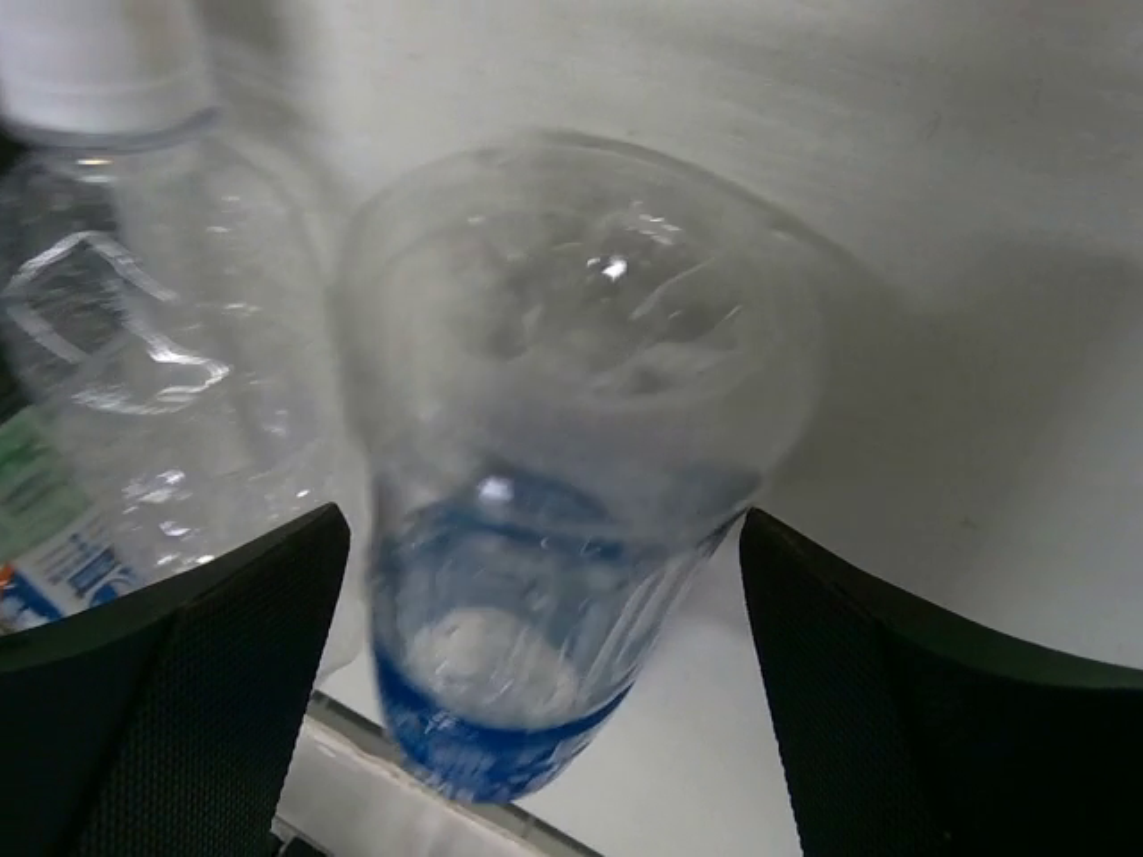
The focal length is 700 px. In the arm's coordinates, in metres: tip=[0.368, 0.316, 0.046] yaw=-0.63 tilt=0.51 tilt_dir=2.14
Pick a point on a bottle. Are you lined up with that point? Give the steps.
Bottle: pixel (577, 320)
Going straight down, the gripper lands at: (593, 449)
Gap right in the picture: about -0.006 m
Gap up in the picture: about 0.033 m
Picture right, in the arm's axes = (cos(yaw), sin(yaw)) = (cos(-0.63), sin(-0.63)) = (0.808, -0.589)
Picture up, in the arm's axes = (-sin(yaw), cos(yaw)) = (0.589, 0.808)
Move = gap right * picture right + gap up * picture up = -0.006 * (0.808, -0.589) + 0.033 * (0.589, 0.808) = (0.015, 0.030) m
Goal = tip + move = (0.368, 0.316) + (0.015, 0.030) = (0.383, 0.346) m
Length of the move = sqrt(0.015^2 + 0.030^2) = 0.034 m
Lined up (within 0.02 m)? 0.034 >= 0.02, so no
